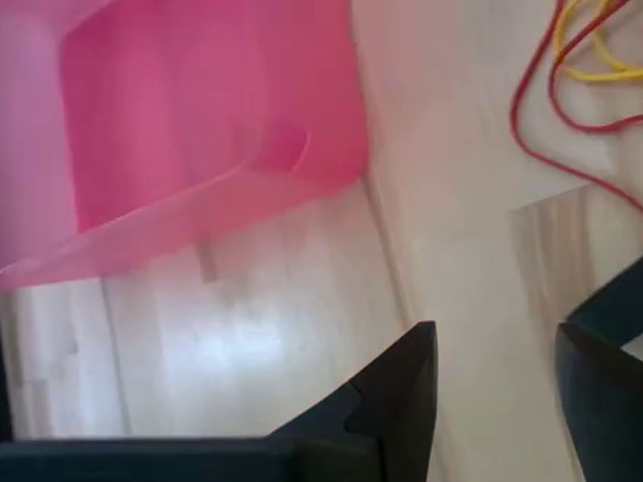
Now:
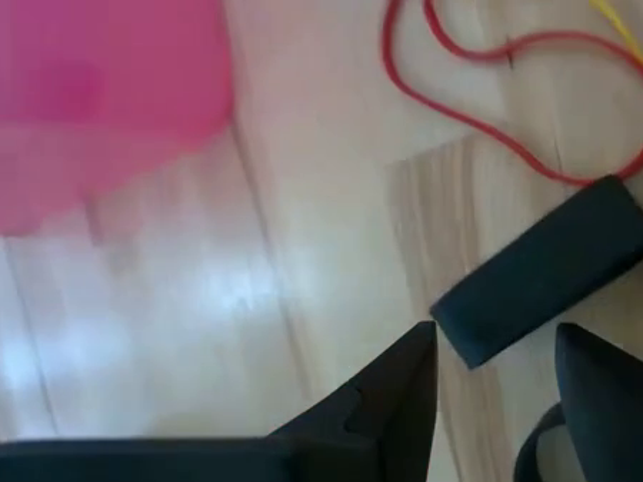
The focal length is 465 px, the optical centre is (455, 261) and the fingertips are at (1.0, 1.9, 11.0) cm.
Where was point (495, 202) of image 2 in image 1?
[606, 237]
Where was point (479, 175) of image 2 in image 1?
[592, 217]
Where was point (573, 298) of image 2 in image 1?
out of view
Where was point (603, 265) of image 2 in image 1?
out of view
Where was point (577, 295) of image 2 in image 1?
out of view
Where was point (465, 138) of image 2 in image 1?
[580, 188]
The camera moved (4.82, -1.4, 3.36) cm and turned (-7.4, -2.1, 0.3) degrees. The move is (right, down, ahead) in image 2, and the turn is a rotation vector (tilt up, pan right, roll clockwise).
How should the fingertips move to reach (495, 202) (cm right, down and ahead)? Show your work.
Same point in image 1: (606, 237)
Lens distortion: small
Without the rotation = (606, 237) rotated by (7.4, 2.1, -0.3) degrees = (627, 174)
Disparity in x = 627 - 495 = 132 px
Pixels from centre = 627 - 455 = 172 px
Depth = (focal length * move right - pixels from centre * move ahead) / disparity = (465 * 4.82 - 172 * 3.36) / 132 = (2241.3 - 577.92) / 132 = 1663.38 / 132 = 12.6 cm
Right of the camera = (x - centre x) * depth / focal length = (495 - 455) * 12.6 / 465 = 1.1 cm
Down from the camera = (y - centre y) * depth / focal length = (202 - 261) * 12.6 / 465 = -1.6 cm
From the fingertips = (right, down, depth) - fingertips = (1.1, -1.6, 12.6) - (1.0, 1.9, 11.0) = (0.1, -3.5, 1.6) cm
Is that point where the fingertips would close? no
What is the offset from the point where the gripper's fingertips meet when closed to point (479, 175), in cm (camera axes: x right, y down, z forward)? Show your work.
Same point in image 1: (592, 217)
Lens distortion: small
Without the rotation = (592, 217) rotated by (7.4, 2.1, -0.3) degrees = (613, 154)
Disparity in x = 613 - 479 = 134 px
Pixels from centre = 613 - 455 = 158 px
Depth = (focal length * move right - pixels from centre * move ahead) / disparity = (465 * 4.82 - 158 * 3.36) / 134 = (2241.3 - 530.88) / 134 = 1710.42 / 134 = 12.8 cm
Right of the camera = (x - centre x) * depth / focal length = (479 - 455) * 12.8 / 465 = 0.7 cm
Down from the camera = (y - centre y) * depth / focal length = (175 - 261) * 12.8 / 465 = -2.4 cm
From the fingertips = (right, down, depth) - fingertips = (0.7, -2.4, 12.8) - (1.0, 1.9, 11.0) = (-0.3, -4.3, 1.8) cm
Is that point where the fingertips would close? no
